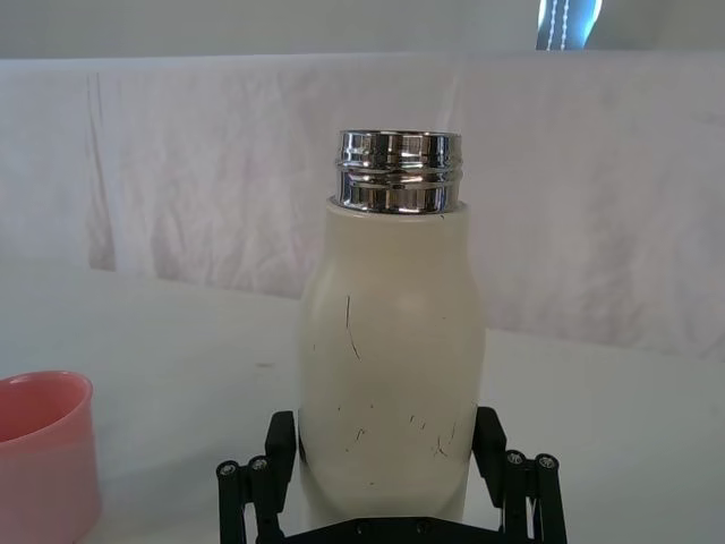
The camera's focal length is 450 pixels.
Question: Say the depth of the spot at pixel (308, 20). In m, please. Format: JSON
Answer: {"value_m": 0.780}

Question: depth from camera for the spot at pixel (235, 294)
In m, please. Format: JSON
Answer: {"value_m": 0.614}

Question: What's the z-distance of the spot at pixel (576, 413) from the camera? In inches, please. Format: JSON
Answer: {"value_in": 14.8}

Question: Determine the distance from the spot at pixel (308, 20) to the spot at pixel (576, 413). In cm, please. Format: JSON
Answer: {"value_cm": 75.2}

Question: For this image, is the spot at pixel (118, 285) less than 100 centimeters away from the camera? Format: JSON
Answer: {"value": true}

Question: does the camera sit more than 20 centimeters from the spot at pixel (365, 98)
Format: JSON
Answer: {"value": true}

